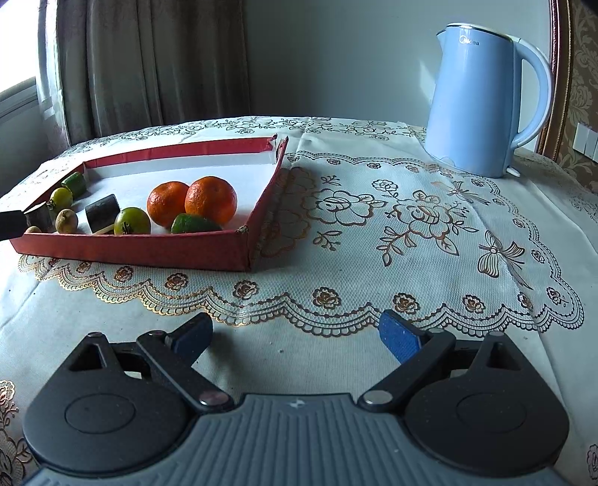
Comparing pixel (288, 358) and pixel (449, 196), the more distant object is pixel (449, 196).
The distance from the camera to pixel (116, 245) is 7.1 inches.
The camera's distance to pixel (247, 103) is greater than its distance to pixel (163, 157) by 34.8 inches.
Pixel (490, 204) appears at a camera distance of 10.9 inches.
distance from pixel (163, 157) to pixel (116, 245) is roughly 7.8 inches
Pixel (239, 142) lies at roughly 12.7 inches from the camera.
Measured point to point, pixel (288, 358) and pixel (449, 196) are 10.2 inches apart.
